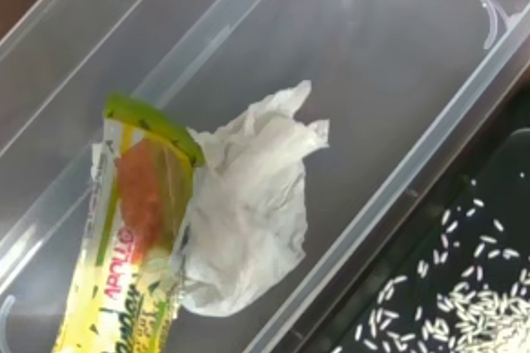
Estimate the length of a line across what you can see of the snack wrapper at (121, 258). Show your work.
True size ≈ 4.1 cm
Edge pixels: (81, 249), (179, 272)
Size in the image = √((179 - 81)² + (272 - 249)²) = 101 px
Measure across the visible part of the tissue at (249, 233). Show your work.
True size ≈ 9.6 cm
Edge pixels: (240, 309), (266, 96)
Size in the image = √((266 - 240)² + (309 - 96)²) = 215 px
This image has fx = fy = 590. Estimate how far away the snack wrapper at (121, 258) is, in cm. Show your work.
Distance = focal length × true size / size in the image = 590 × 4.1 / 101 = 24.0 cm
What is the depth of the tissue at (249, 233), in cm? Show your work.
Distance = focal length × true size / size in the image = 590 × 9.6 / 215 = 26.3 cm
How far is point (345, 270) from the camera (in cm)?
26.4
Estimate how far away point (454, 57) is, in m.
0.290
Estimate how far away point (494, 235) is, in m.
0.271
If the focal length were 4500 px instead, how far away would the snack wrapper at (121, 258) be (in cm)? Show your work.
Distance = focal length × true size / size in the image = 4500 × 4.1 / 101 = 182.7 cm
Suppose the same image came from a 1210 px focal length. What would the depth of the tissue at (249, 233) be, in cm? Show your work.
Distance = focal length × true size / size in the image = 1210 × 9.6 / 215 = 54.0 cm
